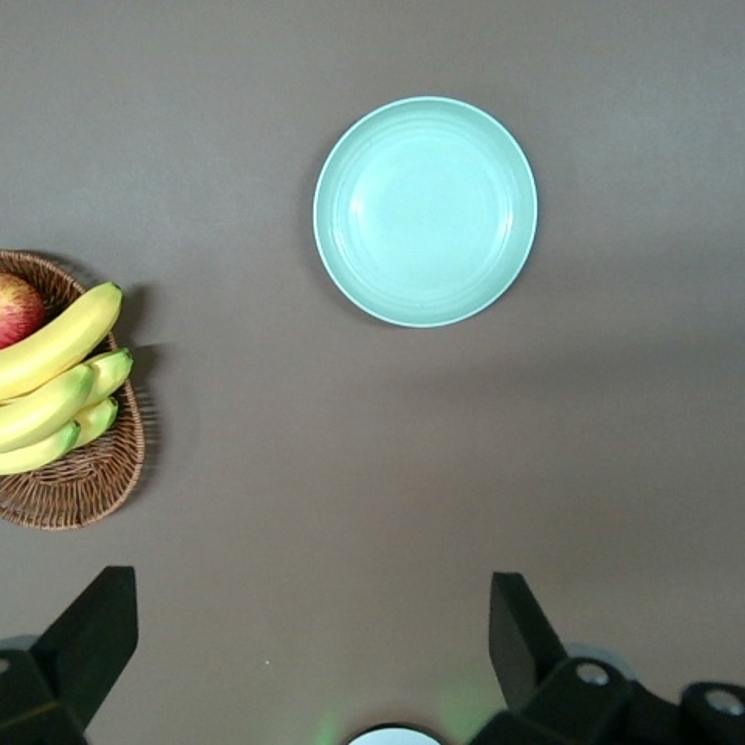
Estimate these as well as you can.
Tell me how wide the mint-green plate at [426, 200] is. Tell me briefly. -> Width-wise, the mint-green plate at [426, 200] comes in at 0.197 meters.
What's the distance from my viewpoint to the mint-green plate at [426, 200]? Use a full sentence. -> The photo places the mint-green plate at [426, 200] at a depth of 0.548 meters.
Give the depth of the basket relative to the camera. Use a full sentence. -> From where the picture was taken, the basket is about 0.607 meters away.
